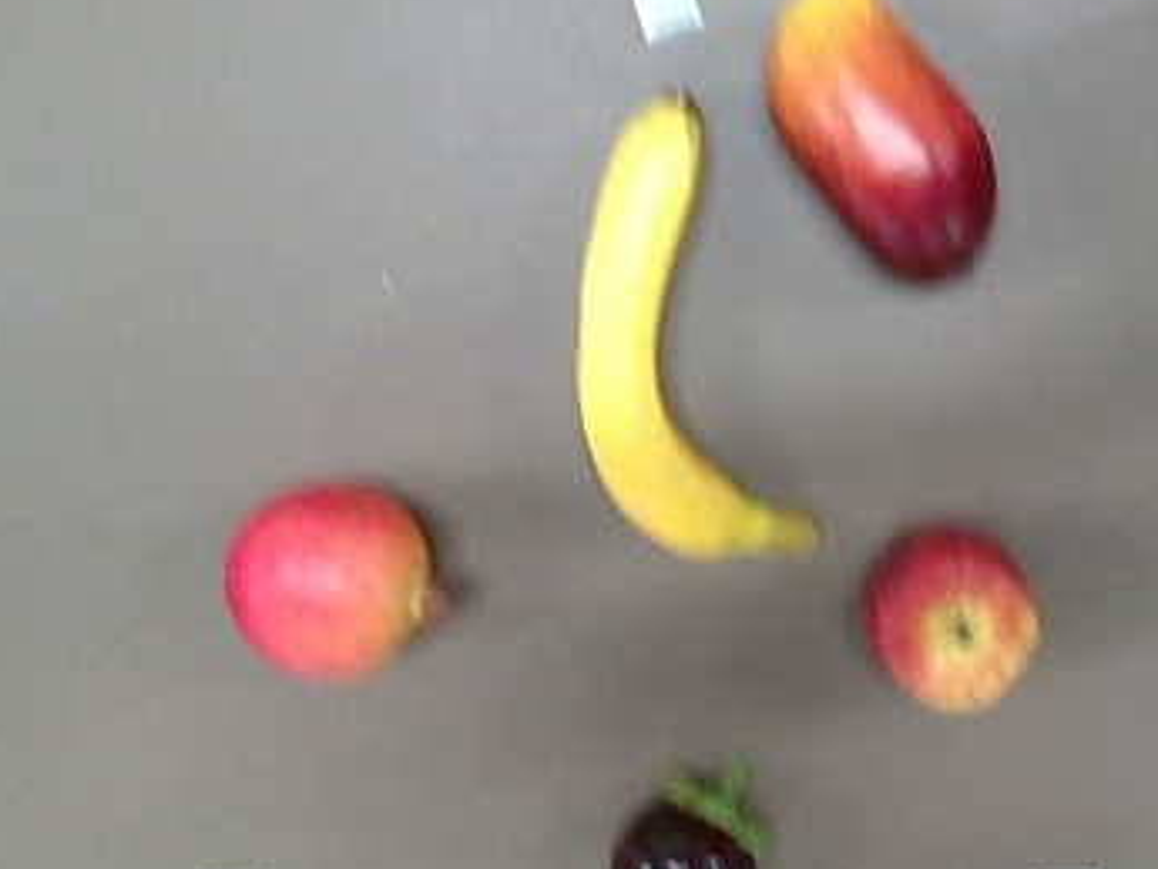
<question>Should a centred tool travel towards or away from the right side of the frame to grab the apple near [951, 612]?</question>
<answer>towards</answer>
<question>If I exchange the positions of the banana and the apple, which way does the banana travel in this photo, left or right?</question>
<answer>right</answer>
